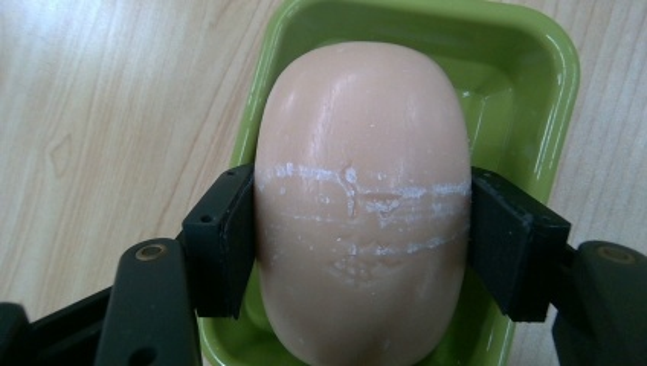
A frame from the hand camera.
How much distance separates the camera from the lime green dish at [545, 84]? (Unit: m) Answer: 0.093 m
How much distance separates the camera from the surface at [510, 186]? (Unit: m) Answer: 0.080 m
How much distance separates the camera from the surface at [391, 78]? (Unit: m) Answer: 0.076 m
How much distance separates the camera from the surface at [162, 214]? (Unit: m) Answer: 0.149 m
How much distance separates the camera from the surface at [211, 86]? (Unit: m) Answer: 0.147 m
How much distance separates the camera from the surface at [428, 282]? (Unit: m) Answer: 0.075 m
